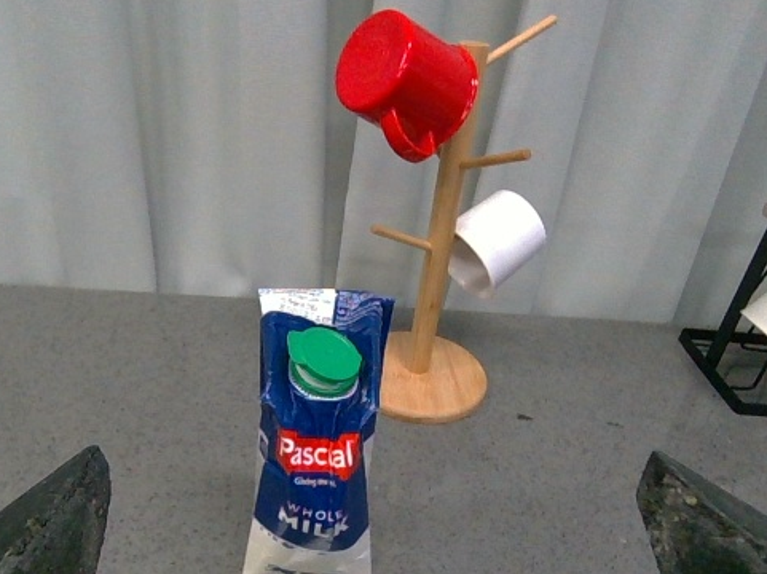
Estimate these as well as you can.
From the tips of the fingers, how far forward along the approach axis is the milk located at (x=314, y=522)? For the fingertips to be even with the milk, the arm must advance 13 centimetres.
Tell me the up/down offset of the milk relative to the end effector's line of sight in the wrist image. In the gripper's own frame, the milk's up/down displacement from the approach line is 14 centimetres down.
